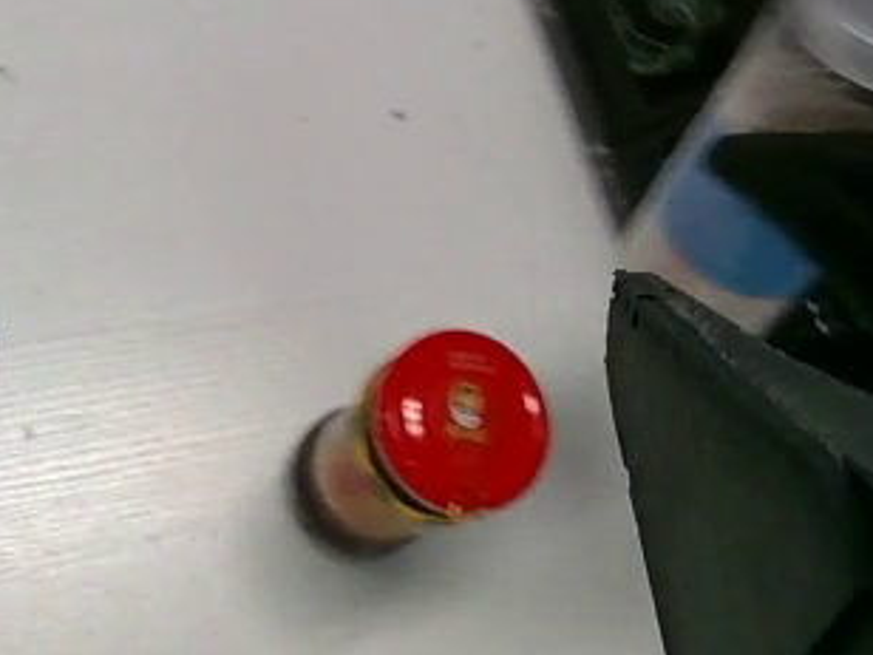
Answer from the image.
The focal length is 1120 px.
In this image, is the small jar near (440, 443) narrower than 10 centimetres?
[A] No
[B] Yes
B
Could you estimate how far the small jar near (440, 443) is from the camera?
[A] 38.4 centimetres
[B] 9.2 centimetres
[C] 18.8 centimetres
A
